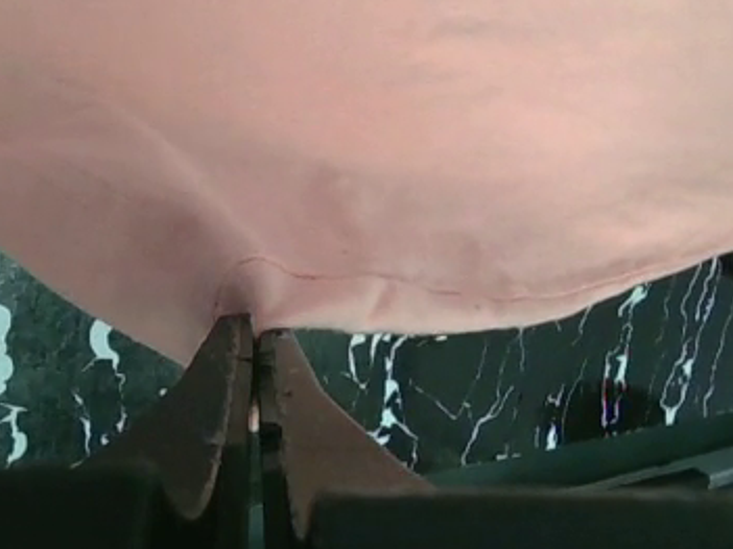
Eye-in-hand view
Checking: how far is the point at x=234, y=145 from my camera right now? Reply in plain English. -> The distance between the lens and the point at x=234, y=145 is 25.3 cm.
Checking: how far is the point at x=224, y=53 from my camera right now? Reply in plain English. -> The distance between the lens and the point at x=224, y=53 is 24.2 cm.
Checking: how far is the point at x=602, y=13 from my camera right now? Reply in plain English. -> The distance between the lens and the point at x=602, y=13 is 34.6 cm.
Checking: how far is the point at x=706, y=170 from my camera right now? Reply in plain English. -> The distance between the lens and the point at x=706, y=170 is 42.2 cm.
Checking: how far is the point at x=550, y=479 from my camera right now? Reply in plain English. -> The distance between the lens and the point at x=550, y=479 is 43.1 cm.
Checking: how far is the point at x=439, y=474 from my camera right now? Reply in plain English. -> The distance between the lens and the point at x=439, y=474 is 8.0 cm.
